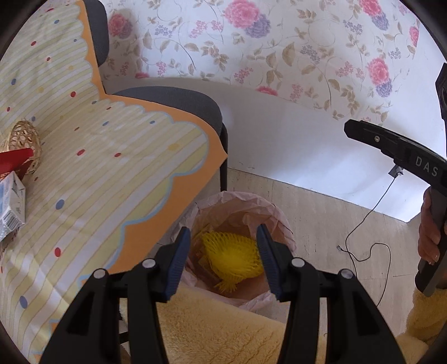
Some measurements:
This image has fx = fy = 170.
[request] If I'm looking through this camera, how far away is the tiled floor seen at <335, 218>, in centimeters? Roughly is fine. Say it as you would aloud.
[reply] seventy-four centimetres
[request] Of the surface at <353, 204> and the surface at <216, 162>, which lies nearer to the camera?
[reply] the surface at <216, 162>
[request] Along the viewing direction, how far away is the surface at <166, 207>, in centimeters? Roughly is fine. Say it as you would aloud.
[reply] eighteen centimetres
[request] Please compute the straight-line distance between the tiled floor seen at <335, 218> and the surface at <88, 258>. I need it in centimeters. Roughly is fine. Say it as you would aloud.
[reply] ninety-five centimetres
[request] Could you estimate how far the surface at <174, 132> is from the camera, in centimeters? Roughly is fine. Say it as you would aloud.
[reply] twenty-two centimetres
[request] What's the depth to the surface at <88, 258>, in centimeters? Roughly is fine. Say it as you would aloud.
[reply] twelve centimetres
